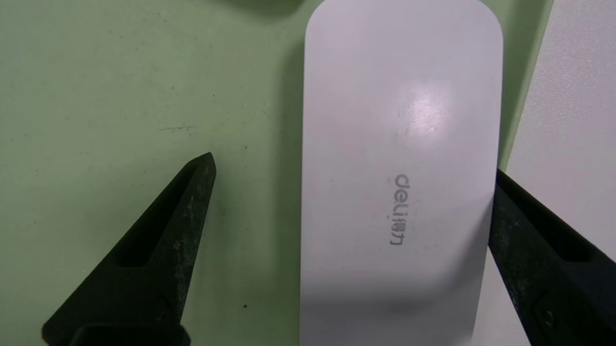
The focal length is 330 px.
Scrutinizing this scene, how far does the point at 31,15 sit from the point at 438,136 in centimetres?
15.3

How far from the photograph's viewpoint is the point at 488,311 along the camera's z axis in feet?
0.458

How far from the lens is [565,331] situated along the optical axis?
68 mm

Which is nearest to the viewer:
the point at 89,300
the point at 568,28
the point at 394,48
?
the point at 89,300

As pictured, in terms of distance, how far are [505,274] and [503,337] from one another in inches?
2.90

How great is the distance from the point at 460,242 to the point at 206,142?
0.098 meters

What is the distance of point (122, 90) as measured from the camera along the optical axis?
0.128 metres

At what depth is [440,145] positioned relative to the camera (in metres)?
0.095

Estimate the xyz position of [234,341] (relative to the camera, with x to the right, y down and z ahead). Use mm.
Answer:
(-32, 74, 142)

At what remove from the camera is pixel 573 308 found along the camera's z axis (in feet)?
0.217

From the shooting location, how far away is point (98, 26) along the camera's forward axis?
0.124 m

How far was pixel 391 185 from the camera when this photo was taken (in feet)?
0.319

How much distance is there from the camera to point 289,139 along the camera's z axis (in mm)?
129

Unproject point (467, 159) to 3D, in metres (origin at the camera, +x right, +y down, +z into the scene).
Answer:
(0.047, -0.004, 0.096)

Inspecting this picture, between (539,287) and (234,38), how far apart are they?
12.4 cm

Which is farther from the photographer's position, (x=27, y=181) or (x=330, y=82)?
(x=27, y=181)

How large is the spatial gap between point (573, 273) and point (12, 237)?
19.4cm

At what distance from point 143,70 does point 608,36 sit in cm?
17.8

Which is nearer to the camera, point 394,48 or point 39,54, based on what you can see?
point 394,48

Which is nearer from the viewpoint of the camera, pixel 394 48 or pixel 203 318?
pixel 394 48

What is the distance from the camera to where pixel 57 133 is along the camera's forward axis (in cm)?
13.1

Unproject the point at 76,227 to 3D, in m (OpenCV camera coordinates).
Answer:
(-0.096, 0.023, 0.136)

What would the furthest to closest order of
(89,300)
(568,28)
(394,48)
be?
(568,28) → (394,48) → (89,300)
